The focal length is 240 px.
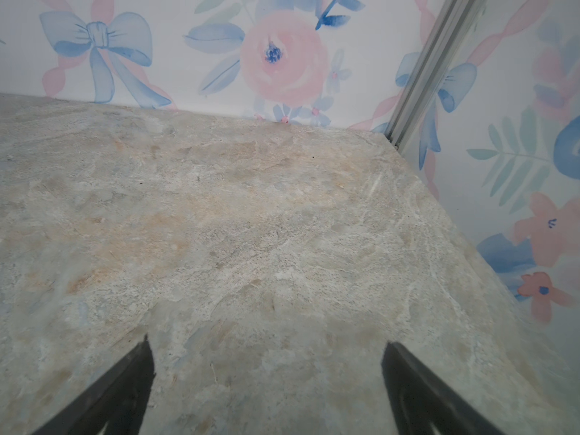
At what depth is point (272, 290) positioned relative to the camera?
0.658ft

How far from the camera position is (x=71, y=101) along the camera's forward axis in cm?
33.2

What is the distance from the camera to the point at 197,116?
371 mm

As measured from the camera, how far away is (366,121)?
0.48 metres

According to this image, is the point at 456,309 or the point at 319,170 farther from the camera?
the point at 319,170

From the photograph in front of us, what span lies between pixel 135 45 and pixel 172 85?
6.6 centimetres

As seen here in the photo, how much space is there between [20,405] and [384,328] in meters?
0.23

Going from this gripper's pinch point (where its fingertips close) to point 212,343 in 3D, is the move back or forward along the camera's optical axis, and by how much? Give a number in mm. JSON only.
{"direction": "forward", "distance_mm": 70}

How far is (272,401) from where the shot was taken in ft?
0.49

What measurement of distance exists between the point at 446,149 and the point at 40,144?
553mm

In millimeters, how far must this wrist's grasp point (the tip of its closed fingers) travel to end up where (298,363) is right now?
88

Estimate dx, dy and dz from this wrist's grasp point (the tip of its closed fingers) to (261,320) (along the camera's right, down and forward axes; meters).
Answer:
(-0.013, 0.022, 0.088)

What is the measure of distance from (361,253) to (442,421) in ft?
0.60

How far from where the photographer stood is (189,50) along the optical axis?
359 mm

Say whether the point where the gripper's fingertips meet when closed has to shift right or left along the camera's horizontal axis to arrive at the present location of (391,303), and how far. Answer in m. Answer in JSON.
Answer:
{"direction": "right", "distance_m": 0.095}

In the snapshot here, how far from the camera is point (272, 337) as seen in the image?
0.577 ft

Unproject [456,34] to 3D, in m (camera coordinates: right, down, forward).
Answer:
(0.240, -0.250, 0.379)

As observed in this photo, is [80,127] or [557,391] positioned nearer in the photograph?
[557,391]

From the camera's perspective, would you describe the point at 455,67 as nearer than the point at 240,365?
No

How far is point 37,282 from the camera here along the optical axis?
0.536ft

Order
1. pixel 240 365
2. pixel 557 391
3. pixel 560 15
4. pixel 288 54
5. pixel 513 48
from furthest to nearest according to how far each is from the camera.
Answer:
pixel 288 54, pixel 513 48, pixel 560 15, pixel 557 391, pixel 240 365

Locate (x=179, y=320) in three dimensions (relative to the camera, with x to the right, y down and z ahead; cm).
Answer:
(-8.0, 7.0, 16.9)

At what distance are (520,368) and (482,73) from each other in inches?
13.19

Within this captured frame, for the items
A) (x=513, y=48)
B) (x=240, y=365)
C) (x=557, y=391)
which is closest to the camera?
(x=240, y=365)

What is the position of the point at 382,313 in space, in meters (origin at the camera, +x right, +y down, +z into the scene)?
(0.076, 0.075, 0.209)

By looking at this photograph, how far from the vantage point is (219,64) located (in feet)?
1.24

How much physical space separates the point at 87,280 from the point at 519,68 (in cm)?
49.0
